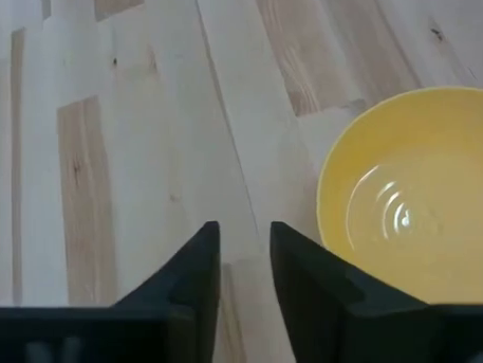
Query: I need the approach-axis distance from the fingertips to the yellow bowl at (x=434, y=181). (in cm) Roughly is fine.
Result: 8cm
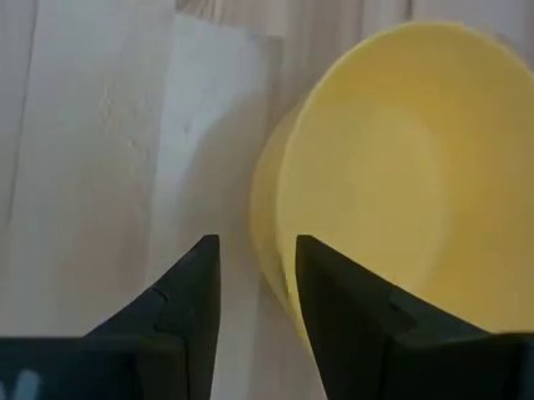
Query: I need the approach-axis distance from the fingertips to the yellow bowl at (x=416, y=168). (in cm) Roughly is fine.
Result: 6cm
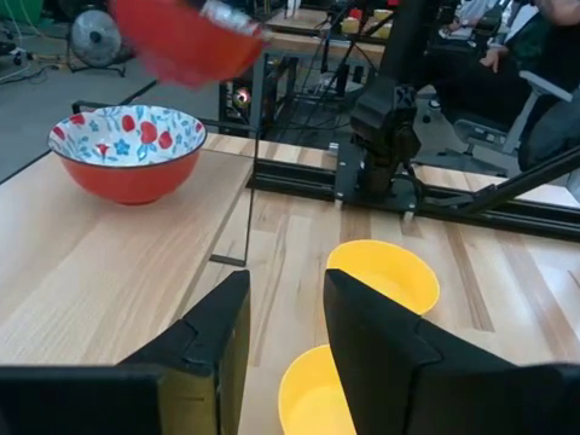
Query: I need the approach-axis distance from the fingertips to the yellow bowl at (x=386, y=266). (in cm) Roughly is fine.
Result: 33cm
